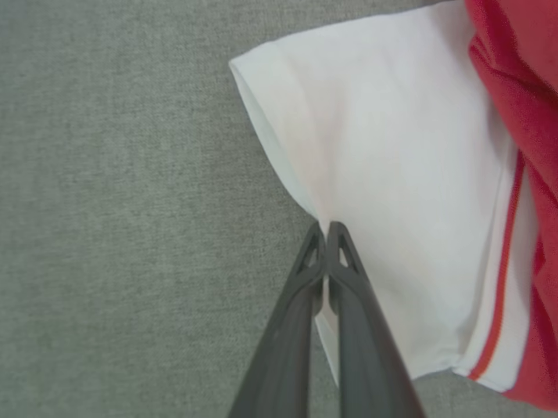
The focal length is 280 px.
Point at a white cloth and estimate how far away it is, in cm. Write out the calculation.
Location: (382, 132)
Edges: (318, 218), (508, 155)
Span in pixels = √((508 - 318)² + (218 - 155)²) = 200 px
Physical span ≈ 7.2 cm
Depth = focal length × physical span / span in pixels = 280 × 7.2 / 200 = 10.1 cm
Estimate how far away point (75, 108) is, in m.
0.098
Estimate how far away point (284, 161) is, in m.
0.097
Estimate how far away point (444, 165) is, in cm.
9.9
